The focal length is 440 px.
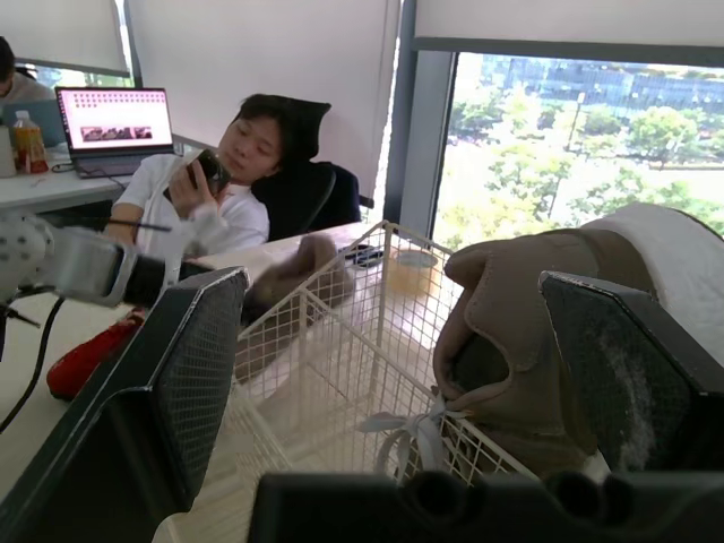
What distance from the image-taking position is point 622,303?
76 mm

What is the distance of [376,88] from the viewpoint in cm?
109.0

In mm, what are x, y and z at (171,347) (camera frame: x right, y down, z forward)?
(-29, 11, 65)

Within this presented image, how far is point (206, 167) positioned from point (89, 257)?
1.613 feet

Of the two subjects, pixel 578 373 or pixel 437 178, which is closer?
pixel 578 373

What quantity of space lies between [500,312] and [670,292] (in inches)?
2.44

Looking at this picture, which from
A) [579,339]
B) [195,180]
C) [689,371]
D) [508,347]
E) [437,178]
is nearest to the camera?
[689,371]

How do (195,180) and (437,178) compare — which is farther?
(437,178)

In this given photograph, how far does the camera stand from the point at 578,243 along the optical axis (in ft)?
0.611

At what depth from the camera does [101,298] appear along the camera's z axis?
36.3 cm

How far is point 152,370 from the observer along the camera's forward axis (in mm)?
61

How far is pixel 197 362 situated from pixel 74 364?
49.9 centimetres

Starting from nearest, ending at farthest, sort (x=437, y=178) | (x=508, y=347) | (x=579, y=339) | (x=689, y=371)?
(x=689, y=371) < (x=579, y=339) < (x=508, y=347) < (x=437, y=178)

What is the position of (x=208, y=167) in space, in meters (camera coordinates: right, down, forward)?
(-0.287, -0.190, 0.810)

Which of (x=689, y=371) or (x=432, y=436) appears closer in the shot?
(x=689, y=371)

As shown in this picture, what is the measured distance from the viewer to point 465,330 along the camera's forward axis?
221 millimetres

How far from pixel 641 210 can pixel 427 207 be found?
96.3 centimetres

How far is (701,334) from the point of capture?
159 millimetres

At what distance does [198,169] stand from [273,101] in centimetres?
27.6

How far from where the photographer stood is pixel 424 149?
3.627ft

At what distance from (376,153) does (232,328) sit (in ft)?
3.628

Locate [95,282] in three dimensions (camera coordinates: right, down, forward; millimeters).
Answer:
(-221, 9, 358)

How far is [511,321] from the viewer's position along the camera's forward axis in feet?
0.591
